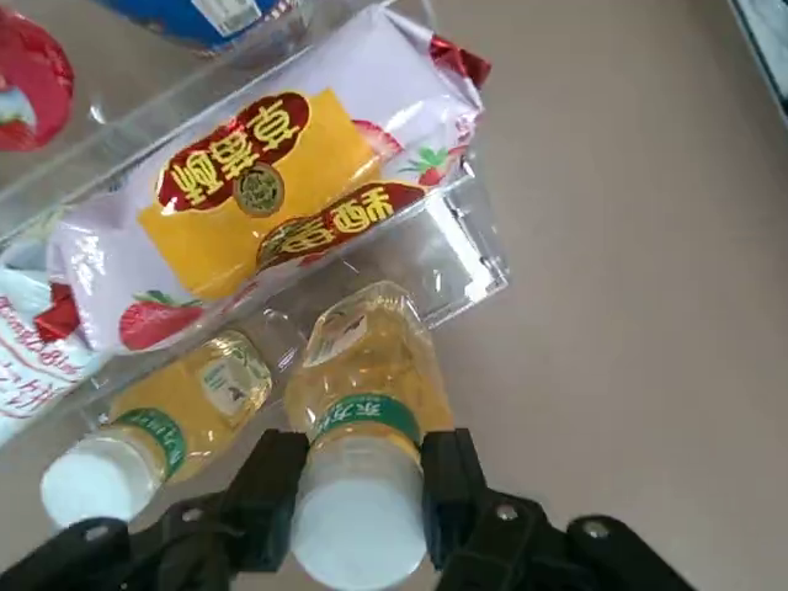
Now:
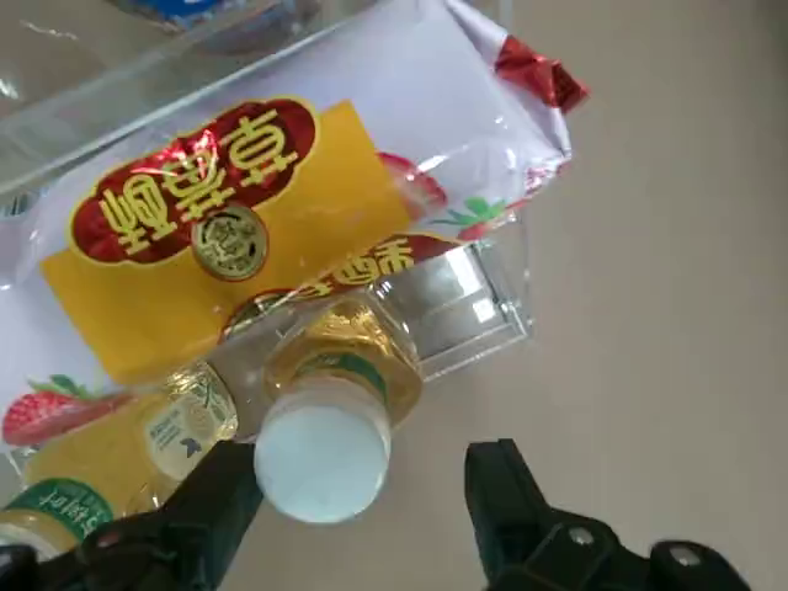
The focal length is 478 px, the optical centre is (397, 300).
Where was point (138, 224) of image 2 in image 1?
[197, 185]
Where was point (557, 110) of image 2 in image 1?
[468, 79]
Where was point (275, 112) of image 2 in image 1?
[281, 101]
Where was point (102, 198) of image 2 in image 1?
[173, 170]
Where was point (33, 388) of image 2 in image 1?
[136, 300]
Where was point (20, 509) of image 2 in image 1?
[118, 424]
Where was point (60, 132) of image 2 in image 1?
[139, 133]
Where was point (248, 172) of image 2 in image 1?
[267, 142]
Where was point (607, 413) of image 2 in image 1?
[591, 351]
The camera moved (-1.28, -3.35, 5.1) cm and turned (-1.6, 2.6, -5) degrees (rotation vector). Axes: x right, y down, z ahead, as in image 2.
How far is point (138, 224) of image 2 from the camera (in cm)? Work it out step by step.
Match in image 1: (197, 185)
Lens distortion: small
Corrected for the turn = (197, 185) rotated by (1.6, -2.6, 5) degrees = (181, 150)
Shift in y = 150 − 224 = -74 px
Pixels from centre = 150 − 300 = -150 px
Depth = (focal length × move down − pixels from centre × move ahead) / shift = (478 × (-3.35) − (-150) × 5.1) / (-74) = (-1601.3 − (-765)) / (-74) = -836.3 / (-74) = 11.3 cm
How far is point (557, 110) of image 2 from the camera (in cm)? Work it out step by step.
Match in image 1: (468, 79)
Lens distortion: small
Corrected for the turn = (468, 79) rotated by (1.6, -2.6, 5) degrees = (466, 70)
Shift in x = 466 − 557 = -91 px
Pixels from centre = 466 − 397 = 69 px
Depth = (focal length × move right − pixels from centre × move ahead) / shift = (478 × (-1.28) − 69 × 5.1) / (-91) = (-611.84 − 351.9) / (-91) = -963.74 / (-91) = 10.6 cm
